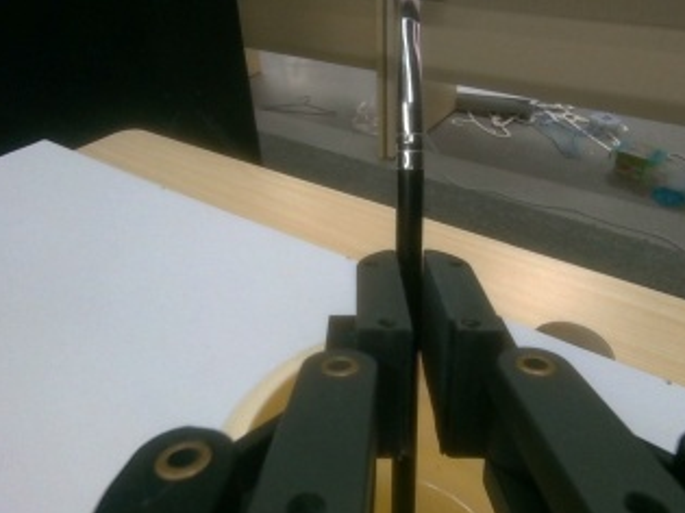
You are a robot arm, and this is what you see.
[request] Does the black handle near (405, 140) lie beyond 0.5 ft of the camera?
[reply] No.
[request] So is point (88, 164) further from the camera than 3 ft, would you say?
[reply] No.
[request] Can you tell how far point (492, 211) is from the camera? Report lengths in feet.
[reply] 5 ft.
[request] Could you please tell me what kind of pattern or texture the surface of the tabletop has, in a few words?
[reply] Light wood grain
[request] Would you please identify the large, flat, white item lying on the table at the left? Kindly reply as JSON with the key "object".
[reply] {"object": "sheet of paper or board"}
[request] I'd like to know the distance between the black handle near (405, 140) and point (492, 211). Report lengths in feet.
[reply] 5 ft.
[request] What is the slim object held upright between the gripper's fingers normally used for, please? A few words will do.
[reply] Applying paint or makeup
